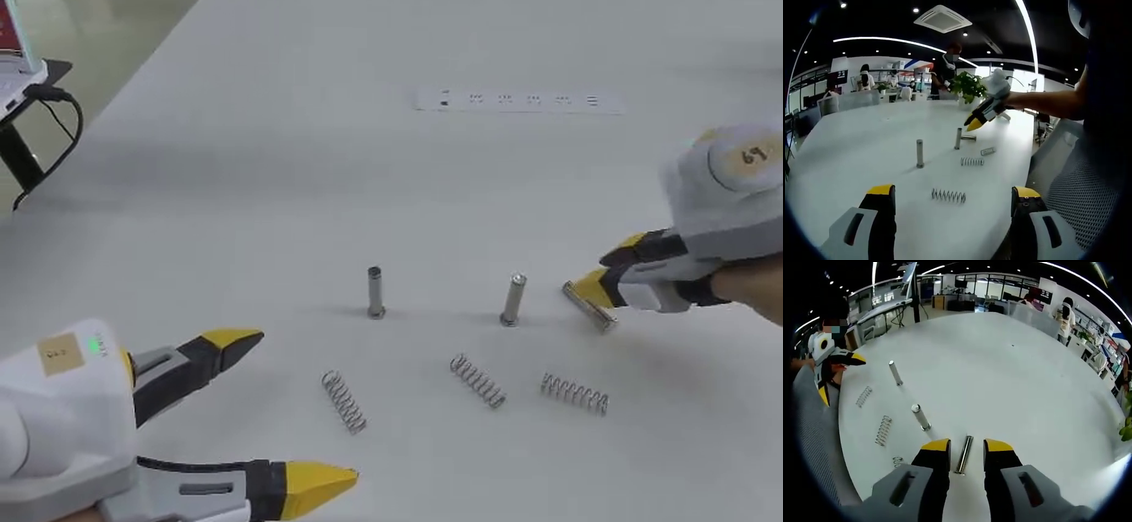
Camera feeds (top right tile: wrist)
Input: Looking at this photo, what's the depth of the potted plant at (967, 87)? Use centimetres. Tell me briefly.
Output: Maybe 82.8 cm.
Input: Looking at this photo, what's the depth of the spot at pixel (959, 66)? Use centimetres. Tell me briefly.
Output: Maybe 533.0 cm.
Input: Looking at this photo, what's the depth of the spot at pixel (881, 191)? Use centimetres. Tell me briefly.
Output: Maybe 7.4 cm.
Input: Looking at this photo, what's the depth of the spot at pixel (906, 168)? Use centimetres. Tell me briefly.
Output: Maybe 20.9 cm.
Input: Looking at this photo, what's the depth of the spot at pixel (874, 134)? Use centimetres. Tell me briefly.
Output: Maybe 32.3 cm.
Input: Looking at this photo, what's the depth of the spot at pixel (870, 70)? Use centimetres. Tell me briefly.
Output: Maybe 322.2 cm.
